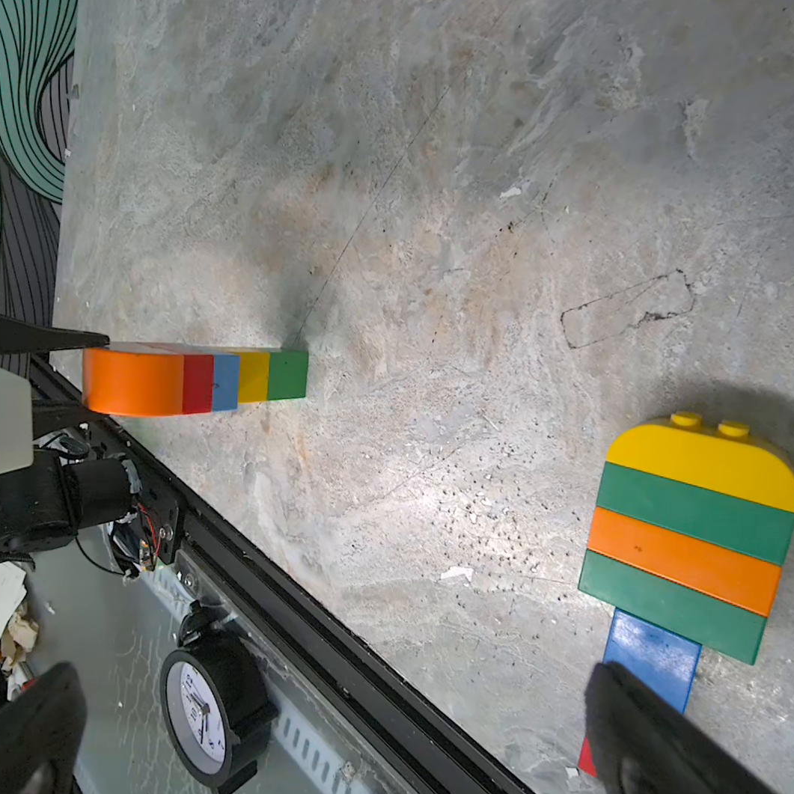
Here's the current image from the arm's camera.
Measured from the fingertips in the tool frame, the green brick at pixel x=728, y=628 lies 6.1 inches right, 2.8 inches down and 3.1 inches forward.
